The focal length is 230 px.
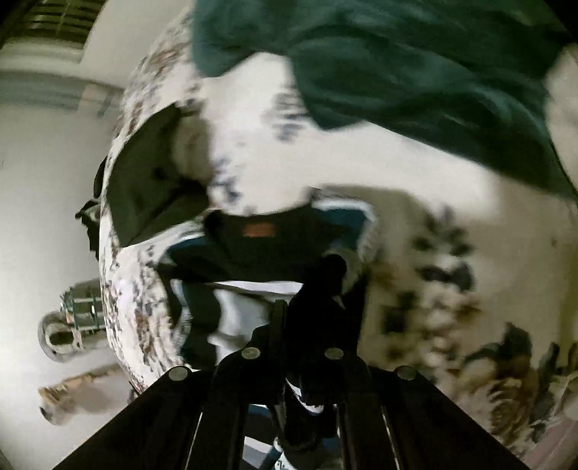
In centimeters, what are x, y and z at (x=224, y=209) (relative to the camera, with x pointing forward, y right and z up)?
(34.7, -9.8, 4.0)

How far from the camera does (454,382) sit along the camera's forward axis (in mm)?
163

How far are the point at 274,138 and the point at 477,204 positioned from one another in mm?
259

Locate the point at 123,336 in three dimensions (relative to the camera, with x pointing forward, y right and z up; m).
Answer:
(0.708, -0.669, -0.398)

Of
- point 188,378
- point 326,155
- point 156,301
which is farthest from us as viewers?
point 156,301

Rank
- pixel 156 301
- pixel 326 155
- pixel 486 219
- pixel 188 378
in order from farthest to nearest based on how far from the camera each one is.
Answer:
1. pixel 156 301
2. pixel 326 155
3. pixel 486 219
4. pixel 188 378

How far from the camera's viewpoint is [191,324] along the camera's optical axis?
0.348 meters

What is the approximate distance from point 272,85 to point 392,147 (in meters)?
0.214

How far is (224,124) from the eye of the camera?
35.8cm

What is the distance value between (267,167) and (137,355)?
0.782 metres

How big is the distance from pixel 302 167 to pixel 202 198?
18.4 cm

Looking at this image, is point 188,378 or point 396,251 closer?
point 188,378

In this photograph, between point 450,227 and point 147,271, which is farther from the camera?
point 147,271

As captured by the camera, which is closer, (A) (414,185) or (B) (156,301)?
(A) (414,185)

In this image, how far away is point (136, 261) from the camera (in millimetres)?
585

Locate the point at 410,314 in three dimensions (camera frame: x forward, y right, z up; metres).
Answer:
(0.204, 0.122, -0.078)

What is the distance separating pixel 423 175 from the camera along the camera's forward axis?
8.01 inches

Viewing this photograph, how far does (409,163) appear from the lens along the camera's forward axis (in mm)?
211

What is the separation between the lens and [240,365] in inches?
2.90

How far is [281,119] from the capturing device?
0.299m

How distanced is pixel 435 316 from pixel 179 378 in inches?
8.82

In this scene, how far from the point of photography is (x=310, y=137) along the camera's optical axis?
0.275 meters

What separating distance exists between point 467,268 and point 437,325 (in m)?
0.064
